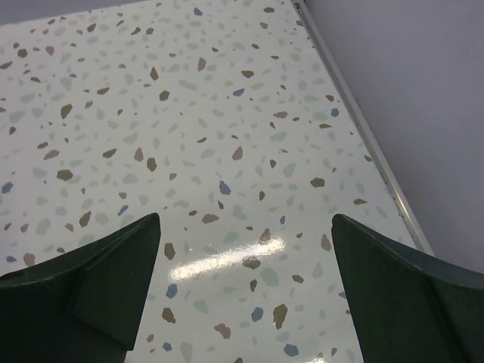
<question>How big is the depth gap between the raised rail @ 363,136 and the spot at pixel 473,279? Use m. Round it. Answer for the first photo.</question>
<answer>0.36 m behind.</answer>
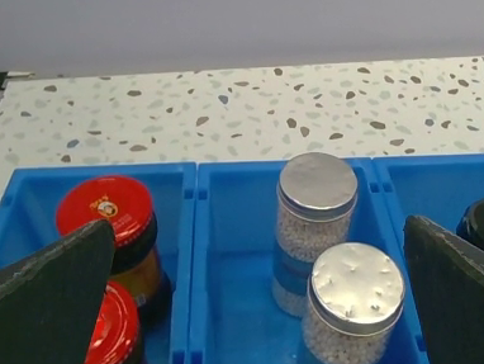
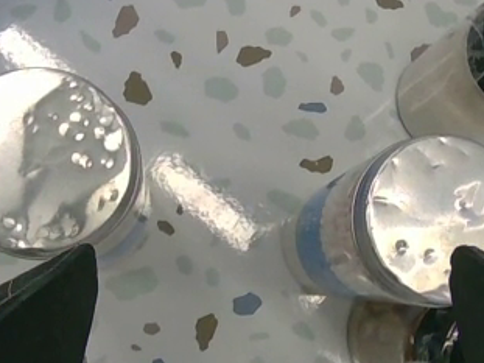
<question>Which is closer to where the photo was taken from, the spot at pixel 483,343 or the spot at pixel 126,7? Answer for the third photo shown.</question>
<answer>The spot at pixel 483,343, I think.</answer>
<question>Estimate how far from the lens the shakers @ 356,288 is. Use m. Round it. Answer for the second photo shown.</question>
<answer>Depth: 0.29 m.</answer>
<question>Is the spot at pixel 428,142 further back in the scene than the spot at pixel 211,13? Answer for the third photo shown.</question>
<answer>no</answer>
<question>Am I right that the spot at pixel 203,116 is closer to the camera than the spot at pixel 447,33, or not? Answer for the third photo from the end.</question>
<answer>no</answer>
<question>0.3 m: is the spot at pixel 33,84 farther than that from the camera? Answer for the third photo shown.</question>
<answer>no</answer>
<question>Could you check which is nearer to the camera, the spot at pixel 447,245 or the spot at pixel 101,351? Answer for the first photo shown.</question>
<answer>The spot at pixel 101,351, I think.</answer>
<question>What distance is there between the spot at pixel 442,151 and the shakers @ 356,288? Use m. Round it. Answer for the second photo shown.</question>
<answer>roughly 0.37 m</answer>
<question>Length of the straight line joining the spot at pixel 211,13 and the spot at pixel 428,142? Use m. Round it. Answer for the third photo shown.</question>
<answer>Roughly 0.20 m.</answer>
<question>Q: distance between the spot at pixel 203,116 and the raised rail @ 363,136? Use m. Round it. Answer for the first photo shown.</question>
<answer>approx 0.23 m</answer>
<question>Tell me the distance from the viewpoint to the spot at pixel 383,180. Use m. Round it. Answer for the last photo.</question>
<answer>Roughly 0.20 m.</answer>
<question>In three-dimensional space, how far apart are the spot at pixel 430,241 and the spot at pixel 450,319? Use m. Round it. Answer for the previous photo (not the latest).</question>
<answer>I get 0.02 m.</answer>
